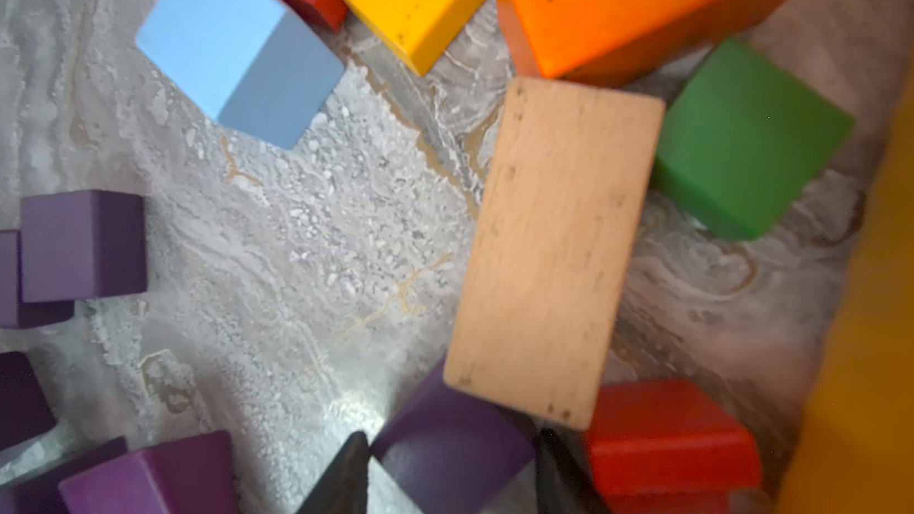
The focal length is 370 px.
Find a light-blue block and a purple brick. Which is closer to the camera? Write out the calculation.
Light-blue block: pixel (222, 36), depth ≈ 8.5 cm
Purple brick: pixel (82, 230), depth ≈ 10.9 cm
Comparison: 8.5 < 10.9
Closer: light-blue block
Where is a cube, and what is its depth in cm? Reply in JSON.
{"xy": [751, 136], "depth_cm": 7.8}
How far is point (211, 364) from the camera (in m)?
0.118
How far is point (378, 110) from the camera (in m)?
0.109
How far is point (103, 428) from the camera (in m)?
0.126
